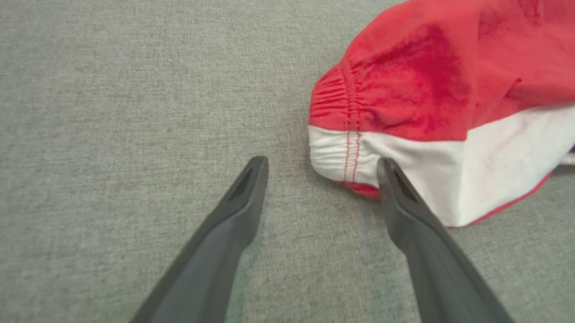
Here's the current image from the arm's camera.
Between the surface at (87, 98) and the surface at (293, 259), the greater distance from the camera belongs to the surface at (87, 98).
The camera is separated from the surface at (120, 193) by 0.107 meters.
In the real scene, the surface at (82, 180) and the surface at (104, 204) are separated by 0.014 meters, point to point.
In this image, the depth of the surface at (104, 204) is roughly 0.104 meters.
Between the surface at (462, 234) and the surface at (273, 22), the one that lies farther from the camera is the surface at (273, 22).
